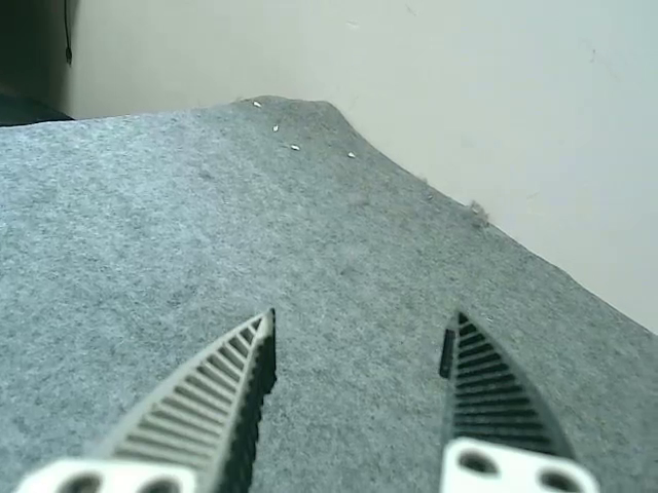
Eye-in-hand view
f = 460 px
**If you measured from the camera, would the spot at pixel [491, 106] or the spot at pixel [282, 38] be closer?
Options: the spot at pixel [491, 106] | the spot at pixel [282, 38]**
the spot at pixel [491, 106]

**Tell me how far into the scene the spot at pixel [73, 212] sits, measured from the camera.
Options: 0.15 m | 0.28 m | 0.08 m**
0.28 m

**How far does the camera sit from the spot at pixel [172, 243]?
Options: 0.41 m | 0.62 m | 0.19 m | 0.28 m**
0.28 m

**How far does the spot at pixel [560, 283] lie from the point of view of this shot?
Options: 0.35 m | 0.76 m | 1.63 m**
0.35 m

**Work out which of the spot at pixel [506, 422] and the spot at pixel [472, 181] is closer to the camera.
Options: the spot at pixel [506, 422] | the spot at pixel [472, 181]**
the spot at pixel [506, 422]

**What's the 3D distance the spot at pixel [491, 106] to the spot at pixel [172, 243]?
Options: 0.61 m | 0.32 m**
0.32 m

